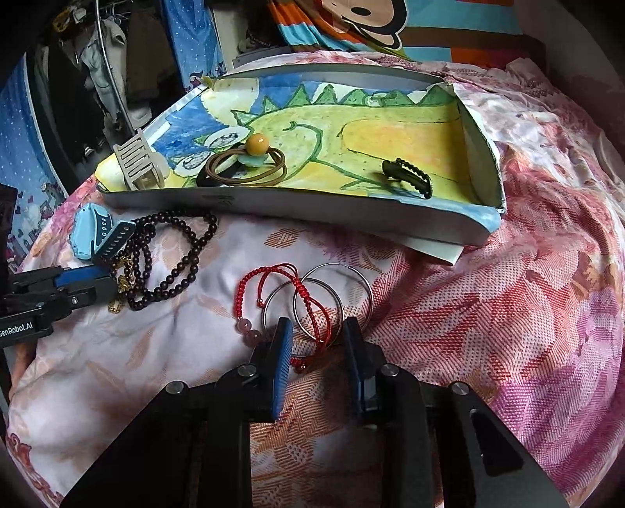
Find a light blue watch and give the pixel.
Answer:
(93, 234)

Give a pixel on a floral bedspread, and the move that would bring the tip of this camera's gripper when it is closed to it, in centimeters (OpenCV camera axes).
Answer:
(508,332), offset (7.4, -1.0, -6.1)

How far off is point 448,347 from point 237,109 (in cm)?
32.6

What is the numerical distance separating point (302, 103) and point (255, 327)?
246 millimetres

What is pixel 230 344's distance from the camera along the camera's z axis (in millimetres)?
119

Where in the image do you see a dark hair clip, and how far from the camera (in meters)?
(408, 178), 0.133 meters

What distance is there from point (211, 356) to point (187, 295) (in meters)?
0.045

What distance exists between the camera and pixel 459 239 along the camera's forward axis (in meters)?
0.119

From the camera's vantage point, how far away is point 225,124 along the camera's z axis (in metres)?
0.233

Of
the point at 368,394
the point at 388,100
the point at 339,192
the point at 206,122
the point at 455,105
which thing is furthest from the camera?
the point at 206,122

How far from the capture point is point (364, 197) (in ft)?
0.337

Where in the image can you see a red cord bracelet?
(270, 281)

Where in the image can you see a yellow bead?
(257, 144)

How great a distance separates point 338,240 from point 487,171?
0.115m

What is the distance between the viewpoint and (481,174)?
0.128 meters

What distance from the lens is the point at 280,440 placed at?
66 millimetres

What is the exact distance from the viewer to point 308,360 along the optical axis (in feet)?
0.364

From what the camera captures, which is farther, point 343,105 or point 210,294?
point 343,105

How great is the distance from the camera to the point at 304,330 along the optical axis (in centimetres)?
12.3

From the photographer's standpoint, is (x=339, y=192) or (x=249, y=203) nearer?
(x=339, y=192)

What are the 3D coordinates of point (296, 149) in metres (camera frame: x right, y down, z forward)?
(-0.015, -0.094, 0.183)

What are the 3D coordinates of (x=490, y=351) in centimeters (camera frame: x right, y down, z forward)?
(6.6, 3.3, 6.8)

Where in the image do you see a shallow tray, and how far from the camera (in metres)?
(273, 205), 0.133 metres
